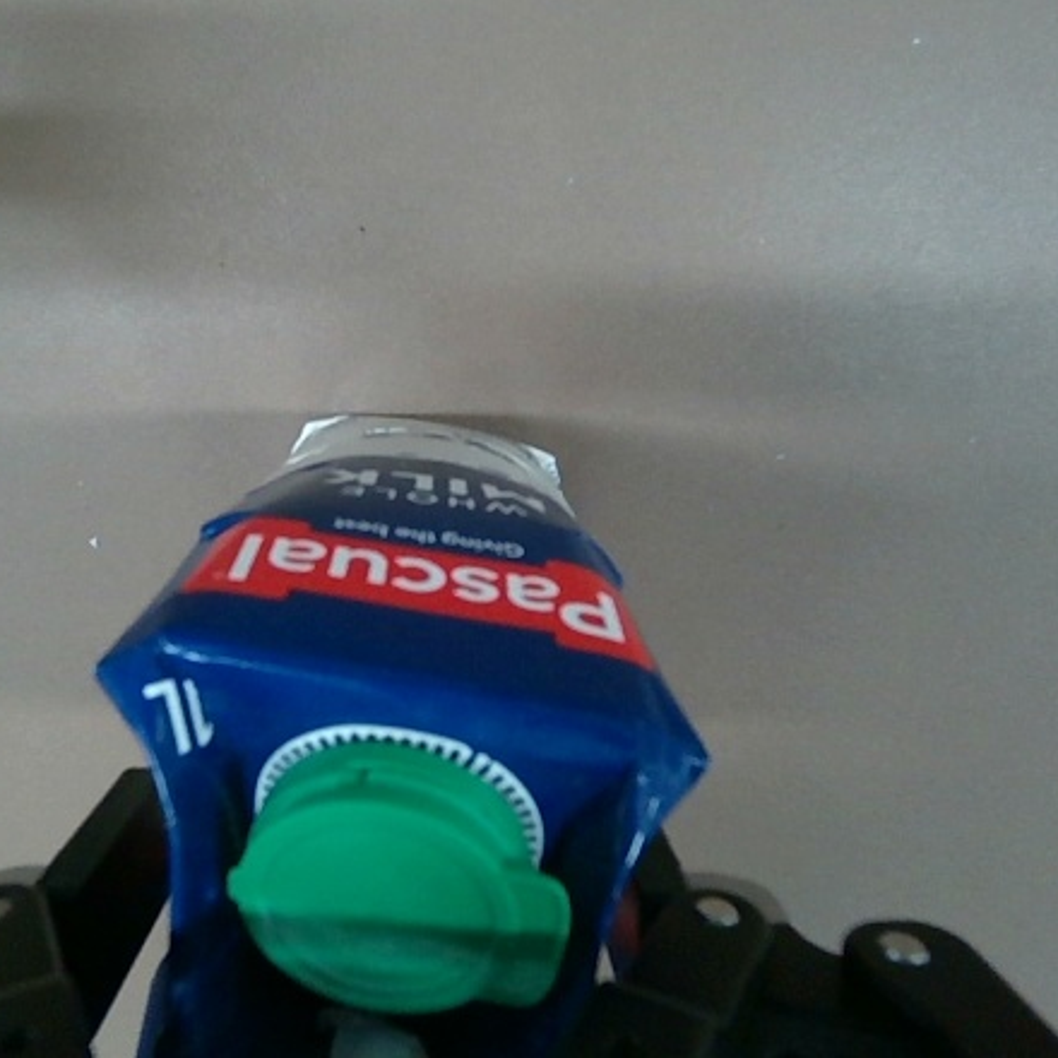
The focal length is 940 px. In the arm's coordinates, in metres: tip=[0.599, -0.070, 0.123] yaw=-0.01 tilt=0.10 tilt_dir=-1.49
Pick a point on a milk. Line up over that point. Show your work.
Milk: pixel (407, 650)
Where the gripper would land: (401, 614)
Offset right in the picture ≈ 0.007 m
Offset up in the picture ≈ 0.054 m (measured in the arm's xy plane; from this camera angle, the point appears below the landing spot)
Picture right, in the arm's axes = (cos(yaw), sin(yaw)) = (cos(-0.01), sin(-0.01)) = (1.000, -0.010)
Picture up, in the arm's axes = (-sin(yaw), cos(yaw)) = (0.010, 1.000)
Move = offset right × picture right + offset up × picture up = 0.007 × (1.000, -0.010) + 0.054 × (0.010, 1.000) = (0.008, 0.054) m
Goal = tip + move = (0.599, -0.070) + (0.008, 0.054) = (0.607, -0.016) m
Length of the move = √(0.008² + 0.054²) = 0.055 m
Already lined up (within 0.02 m)? 0.055 ≥ 0.02, so no
